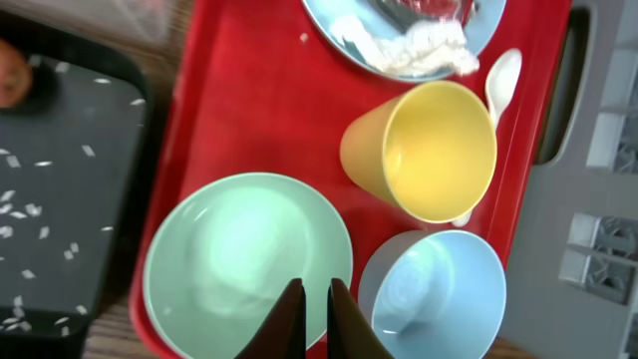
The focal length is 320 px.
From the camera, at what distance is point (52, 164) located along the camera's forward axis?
0.623ft

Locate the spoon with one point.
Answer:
(497, 75)

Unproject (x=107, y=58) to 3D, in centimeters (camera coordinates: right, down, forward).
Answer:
(-12.0, -6.9, 18.1)

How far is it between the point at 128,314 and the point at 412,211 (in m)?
0.19

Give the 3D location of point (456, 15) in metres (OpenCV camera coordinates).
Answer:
(0.098, -0.118, 0.230)

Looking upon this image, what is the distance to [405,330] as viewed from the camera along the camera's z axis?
0.906ft

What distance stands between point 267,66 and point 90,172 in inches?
5.16

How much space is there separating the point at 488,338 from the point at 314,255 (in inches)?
6.14

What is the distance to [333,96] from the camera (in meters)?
0.24

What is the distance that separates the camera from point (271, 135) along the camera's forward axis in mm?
229

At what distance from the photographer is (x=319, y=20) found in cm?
22.6

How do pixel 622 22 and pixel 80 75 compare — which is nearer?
pixel 80 75

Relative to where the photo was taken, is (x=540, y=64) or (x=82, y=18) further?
(x=540, y=64)

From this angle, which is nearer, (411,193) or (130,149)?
(130,149)

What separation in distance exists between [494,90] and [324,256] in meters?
0.21

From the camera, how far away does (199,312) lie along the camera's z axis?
0.699ft

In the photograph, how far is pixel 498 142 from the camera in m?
0.29

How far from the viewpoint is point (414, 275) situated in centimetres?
27.6

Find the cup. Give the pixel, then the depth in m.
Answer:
(429, 150), 0.234 m
